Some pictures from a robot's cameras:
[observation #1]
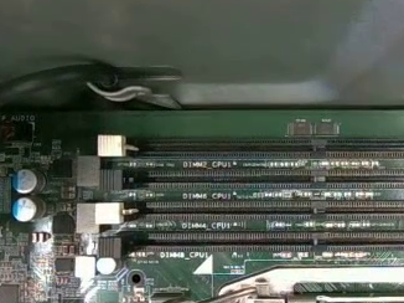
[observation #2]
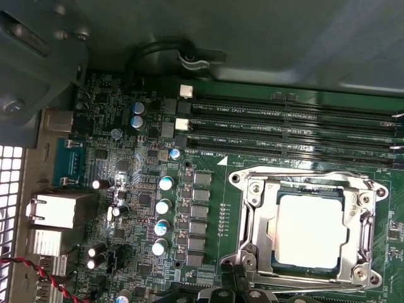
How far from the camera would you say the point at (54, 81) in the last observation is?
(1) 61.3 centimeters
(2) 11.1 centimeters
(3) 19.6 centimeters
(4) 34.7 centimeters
2
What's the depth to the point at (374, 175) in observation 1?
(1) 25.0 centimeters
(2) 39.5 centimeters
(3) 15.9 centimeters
3
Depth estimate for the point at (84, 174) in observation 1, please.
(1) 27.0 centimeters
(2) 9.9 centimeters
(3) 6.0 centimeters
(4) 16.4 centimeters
4
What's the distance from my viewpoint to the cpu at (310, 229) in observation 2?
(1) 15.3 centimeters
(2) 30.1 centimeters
1
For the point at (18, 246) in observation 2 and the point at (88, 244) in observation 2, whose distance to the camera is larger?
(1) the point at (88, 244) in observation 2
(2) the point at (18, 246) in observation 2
1
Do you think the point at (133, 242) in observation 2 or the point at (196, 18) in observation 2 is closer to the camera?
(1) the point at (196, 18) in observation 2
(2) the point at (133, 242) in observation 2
1
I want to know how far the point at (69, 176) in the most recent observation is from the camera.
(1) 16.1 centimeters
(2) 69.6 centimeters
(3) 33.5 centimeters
1
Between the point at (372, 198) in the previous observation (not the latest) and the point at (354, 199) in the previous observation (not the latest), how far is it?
0.6 centimeters.
